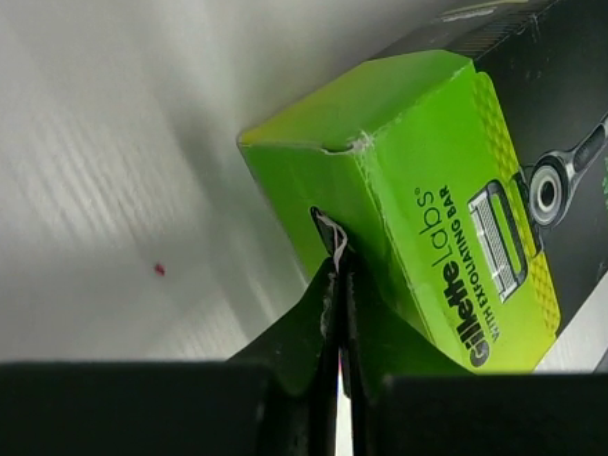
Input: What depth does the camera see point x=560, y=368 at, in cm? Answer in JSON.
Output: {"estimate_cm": 29.4}
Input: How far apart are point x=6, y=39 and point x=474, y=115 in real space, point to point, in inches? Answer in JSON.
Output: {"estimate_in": 4.3}
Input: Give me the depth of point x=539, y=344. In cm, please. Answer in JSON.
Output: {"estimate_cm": 15.9}
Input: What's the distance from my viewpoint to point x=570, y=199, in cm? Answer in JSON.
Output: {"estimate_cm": 16.1}
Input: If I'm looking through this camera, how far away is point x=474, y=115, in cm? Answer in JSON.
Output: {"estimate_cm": 13.1}
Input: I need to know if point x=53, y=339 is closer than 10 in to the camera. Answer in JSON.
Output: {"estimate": true}
